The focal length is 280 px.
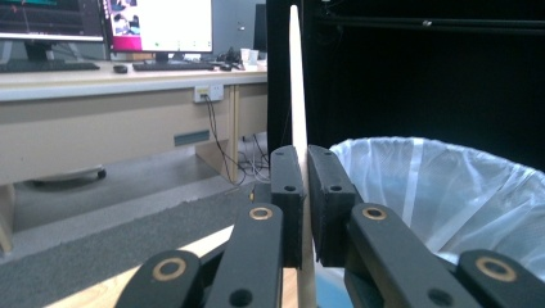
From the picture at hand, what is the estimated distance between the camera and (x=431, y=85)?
1120mm

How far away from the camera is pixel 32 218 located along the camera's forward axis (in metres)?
1.444

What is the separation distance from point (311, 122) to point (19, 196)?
173.9 centimetres

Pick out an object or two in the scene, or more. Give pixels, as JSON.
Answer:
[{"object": "stick", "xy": [297, 96]}]

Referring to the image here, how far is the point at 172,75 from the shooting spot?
145.1cm

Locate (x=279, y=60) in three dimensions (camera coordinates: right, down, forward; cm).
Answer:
(3.4, -47.7, 142.6)

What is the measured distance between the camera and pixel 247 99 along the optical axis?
5.693 ft

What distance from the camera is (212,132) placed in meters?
1.676

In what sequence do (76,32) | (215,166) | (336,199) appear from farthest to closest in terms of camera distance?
(215,166)
(76,32)
(336,199)

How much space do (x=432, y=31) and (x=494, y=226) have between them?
39.80 inches

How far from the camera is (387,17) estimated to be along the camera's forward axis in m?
1.186

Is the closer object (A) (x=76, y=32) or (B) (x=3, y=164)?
(B) (x=3, y=164)

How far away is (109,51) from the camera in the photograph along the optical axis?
4.973 ft

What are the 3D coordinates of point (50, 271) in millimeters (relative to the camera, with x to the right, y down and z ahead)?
(-930, 492, 1158)

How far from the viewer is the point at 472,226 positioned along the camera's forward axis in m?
0.322

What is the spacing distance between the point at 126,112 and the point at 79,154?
287mm

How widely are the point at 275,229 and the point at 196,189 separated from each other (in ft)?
6.003

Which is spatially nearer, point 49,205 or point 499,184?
point 499,184
